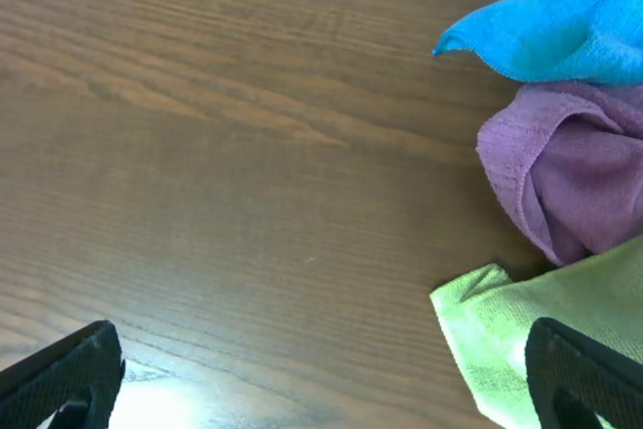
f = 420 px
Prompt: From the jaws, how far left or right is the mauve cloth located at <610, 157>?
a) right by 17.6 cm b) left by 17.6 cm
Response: a) right by 17.6 cm

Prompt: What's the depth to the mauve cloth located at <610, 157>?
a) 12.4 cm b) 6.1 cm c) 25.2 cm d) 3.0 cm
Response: c) 25.2 cm

